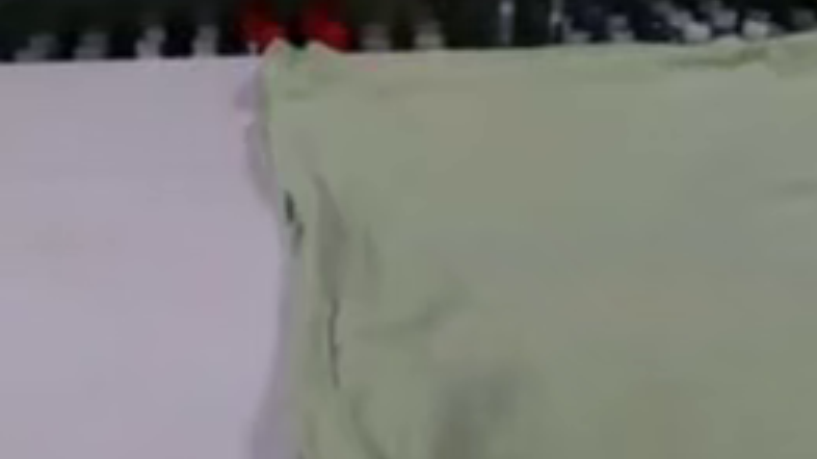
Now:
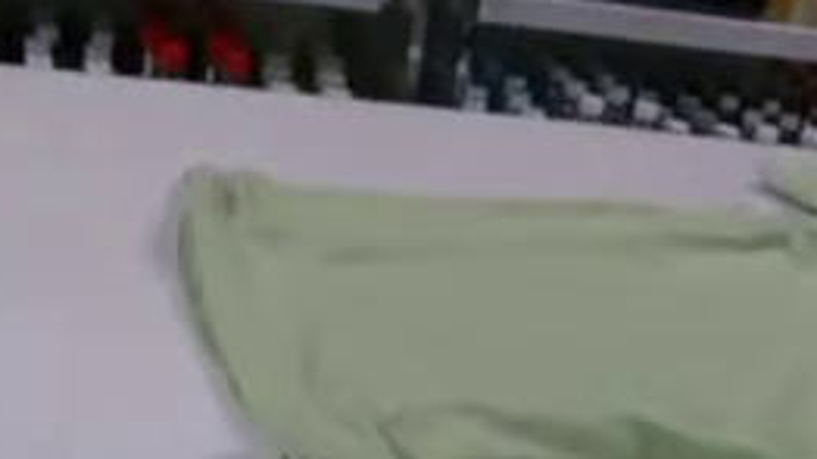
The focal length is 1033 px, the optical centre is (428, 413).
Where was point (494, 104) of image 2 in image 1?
[593, 41]
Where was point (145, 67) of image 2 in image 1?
[248, 50]
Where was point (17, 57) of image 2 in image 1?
[127, 55]
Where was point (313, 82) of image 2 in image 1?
[410, 45]
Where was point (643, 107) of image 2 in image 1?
[753, 28]
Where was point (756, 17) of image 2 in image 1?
out of view
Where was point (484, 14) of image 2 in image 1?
out of view
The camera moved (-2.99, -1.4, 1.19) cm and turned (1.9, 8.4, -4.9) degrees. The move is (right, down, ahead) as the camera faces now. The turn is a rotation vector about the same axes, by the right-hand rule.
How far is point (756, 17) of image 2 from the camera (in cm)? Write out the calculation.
In image 1: out of view, so can't triangulate
Depth by eye ≈ 138.1 cm
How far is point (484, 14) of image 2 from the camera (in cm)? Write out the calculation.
In image 1: out of view, so can't triangulate
Depth by eye ≈ 127.0 cm
